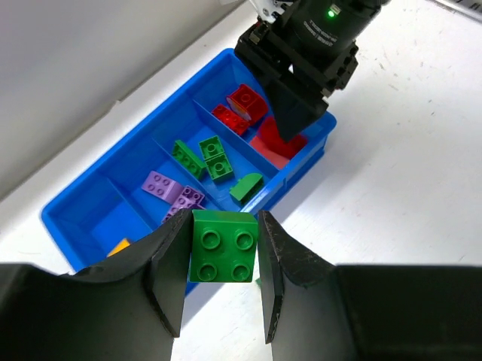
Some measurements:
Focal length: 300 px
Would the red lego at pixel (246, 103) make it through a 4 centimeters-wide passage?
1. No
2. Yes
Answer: 1.
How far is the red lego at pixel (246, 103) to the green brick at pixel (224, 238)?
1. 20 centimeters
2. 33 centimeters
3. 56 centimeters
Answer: 2.
